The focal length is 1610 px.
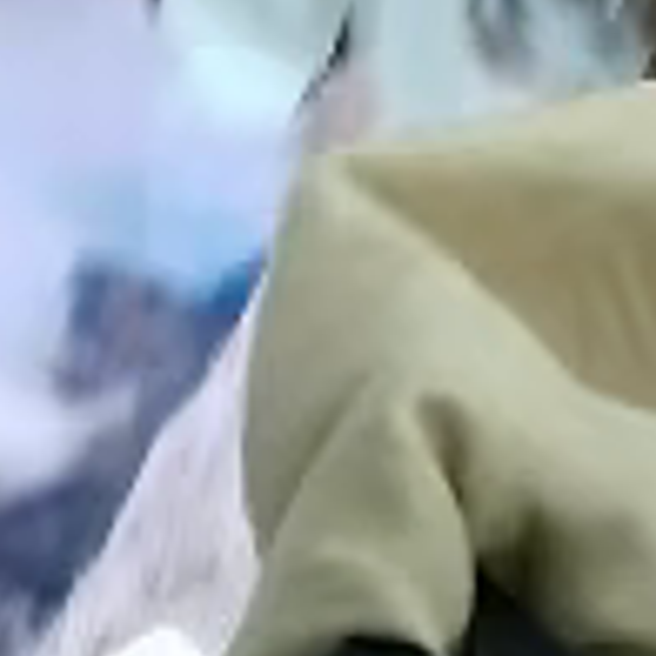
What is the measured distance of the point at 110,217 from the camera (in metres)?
1.004

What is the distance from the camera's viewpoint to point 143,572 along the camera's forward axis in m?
0.814

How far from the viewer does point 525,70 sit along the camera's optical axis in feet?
3.520

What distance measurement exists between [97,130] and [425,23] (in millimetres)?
229

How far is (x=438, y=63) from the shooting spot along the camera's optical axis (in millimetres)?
1029

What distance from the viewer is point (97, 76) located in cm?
110.9

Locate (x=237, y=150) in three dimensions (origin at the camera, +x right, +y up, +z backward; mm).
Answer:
(-60, 118, -1077)

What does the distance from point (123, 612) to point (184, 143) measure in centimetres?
38.1

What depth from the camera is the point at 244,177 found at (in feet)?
3.474

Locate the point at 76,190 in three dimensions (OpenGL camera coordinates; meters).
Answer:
(-0.156, 0.085, -1.018)

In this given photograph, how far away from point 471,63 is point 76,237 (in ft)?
0.920

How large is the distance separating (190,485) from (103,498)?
0.047m

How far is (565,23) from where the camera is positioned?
3.466 ft

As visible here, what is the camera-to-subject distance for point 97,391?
89.7 centimetres

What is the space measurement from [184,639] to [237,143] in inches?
15.99

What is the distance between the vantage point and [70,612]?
78.8 centimetres

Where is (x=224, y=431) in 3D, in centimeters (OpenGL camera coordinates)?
(-5.7, -5.8, -89.2)
